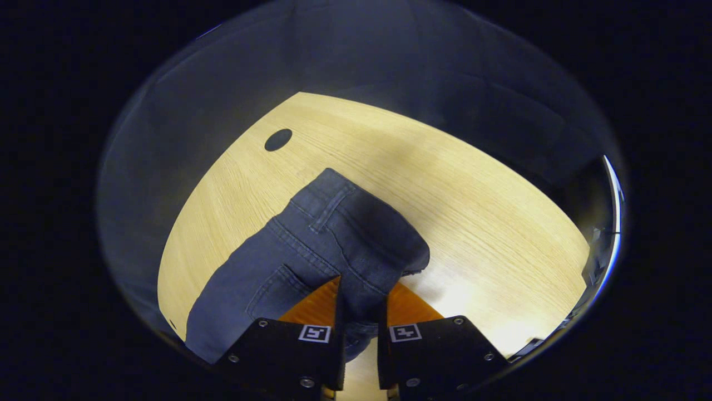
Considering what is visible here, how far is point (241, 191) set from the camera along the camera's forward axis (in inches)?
8.59

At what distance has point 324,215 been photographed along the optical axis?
0.542 ft

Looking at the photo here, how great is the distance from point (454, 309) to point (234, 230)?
0.263 meters

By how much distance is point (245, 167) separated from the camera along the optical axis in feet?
0.789

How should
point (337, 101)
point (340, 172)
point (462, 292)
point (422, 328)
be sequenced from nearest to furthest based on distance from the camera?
point (422, 328)
point (462, 292)
point (340, 172)
point (337, 101)

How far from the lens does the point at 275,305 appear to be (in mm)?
129

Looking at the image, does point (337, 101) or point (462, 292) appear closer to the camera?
point (462, 292)

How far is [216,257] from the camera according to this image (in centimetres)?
18.0

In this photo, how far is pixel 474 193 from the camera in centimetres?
15.0

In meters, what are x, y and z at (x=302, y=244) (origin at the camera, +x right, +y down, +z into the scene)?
(-0.052, 0.041, 0.156)

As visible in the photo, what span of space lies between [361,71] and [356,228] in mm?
441

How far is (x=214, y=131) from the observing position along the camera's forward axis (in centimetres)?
23.0

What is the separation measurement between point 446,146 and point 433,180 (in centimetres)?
6.0

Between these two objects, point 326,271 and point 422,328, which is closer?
point 422,328

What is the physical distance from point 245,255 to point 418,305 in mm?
184

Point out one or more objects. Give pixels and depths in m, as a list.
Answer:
- wooden worktop (473, 223): 0.138 m
- jeans (311, 253): 0.150 m

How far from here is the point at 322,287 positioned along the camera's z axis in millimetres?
117

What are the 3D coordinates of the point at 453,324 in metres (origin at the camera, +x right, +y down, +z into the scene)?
(0.046, 0.065, 0.058)
